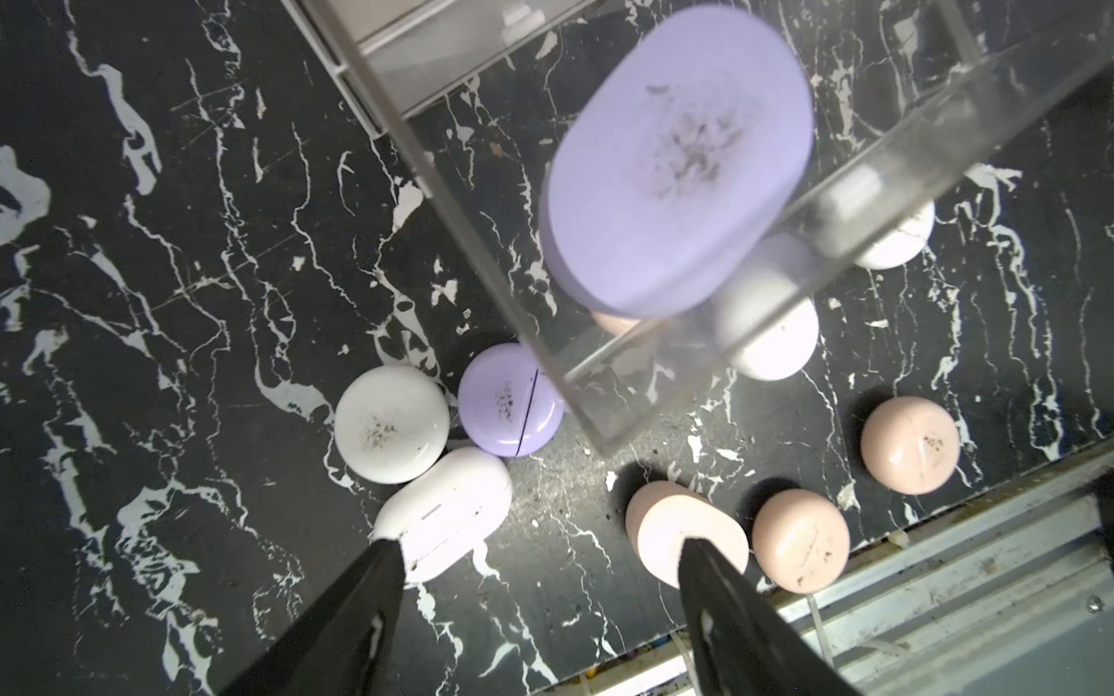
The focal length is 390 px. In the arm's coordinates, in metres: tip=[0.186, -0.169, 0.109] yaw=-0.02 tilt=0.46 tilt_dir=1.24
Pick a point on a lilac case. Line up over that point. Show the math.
Lilac case: pixel (508, 399)
Spot straight below the gripper: (517, 453)
Offset right in the image ≈ -0.004 m
Offset up in the image ≈ 0.023 m
Image right, in the arm's axes = (cos(yaw), sin(yaw)) = (cos(-0.02), sin(-0.02)) = (1.000, -0.020)
Image up, in the arm's axes = (-sin(yaw), cos(yaw)) = (0.020, 1.000)
Move = offset right × image right + offset up × image up = -0.004 × (1.000, -0.020) + 0.023 × (0.020, 1.000) = (-0.004, 0.023) m
Target = tip + move = (0.186, -0.169) + (-0.004, 0.023) = (0.182, -0.146) m
Length of the move = √((-0.004)² + 0.023²) = 0.023 m
Lined up already (within 0.02 m)? 0.023 ≥ 0.02, so no
